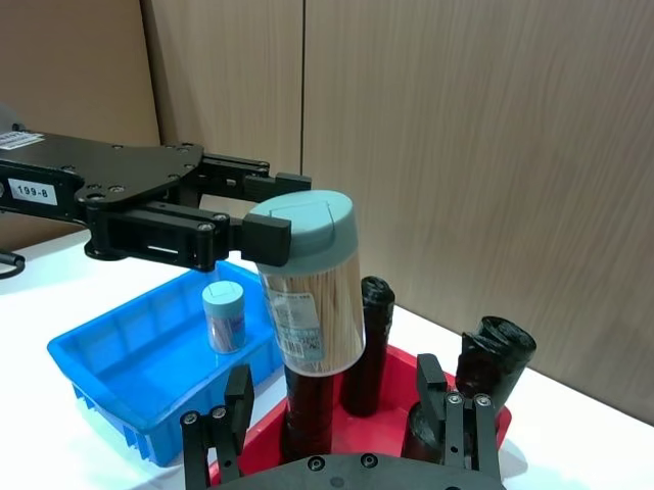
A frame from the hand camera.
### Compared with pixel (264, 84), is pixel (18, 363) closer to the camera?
yes

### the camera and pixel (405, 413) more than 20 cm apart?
yes

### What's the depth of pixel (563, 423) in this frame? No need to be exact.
46 cm

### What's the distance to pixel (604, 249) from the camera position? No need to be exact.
43 cm

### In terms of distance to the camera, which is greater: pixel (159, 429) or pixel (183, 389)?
pixel (183, 389)

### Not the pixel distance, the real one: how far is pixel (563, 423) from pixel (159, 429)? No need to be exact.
43 cm

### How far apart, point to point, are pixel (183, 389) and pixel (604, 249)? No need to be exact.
49 cm

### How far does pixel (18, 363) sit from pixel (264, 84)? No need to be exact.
52 cm

